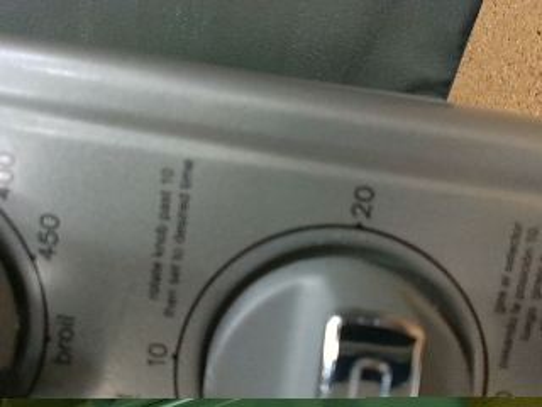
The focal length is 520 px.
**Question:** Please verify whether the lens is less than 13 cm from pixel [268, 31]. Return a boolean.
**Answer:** false

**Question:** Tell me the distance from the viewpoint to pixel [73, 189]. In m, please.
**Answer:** 0.068 m

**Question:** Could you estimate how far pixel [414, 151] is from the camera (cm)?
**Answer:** 6.8 cm

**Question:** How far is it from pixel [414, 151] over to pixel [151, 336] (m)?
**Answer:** 0.043 m

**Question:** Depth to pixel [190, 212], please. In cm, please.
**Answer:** 6.8 cm

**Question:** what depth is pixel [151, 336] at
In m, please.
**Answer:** 0.071 m

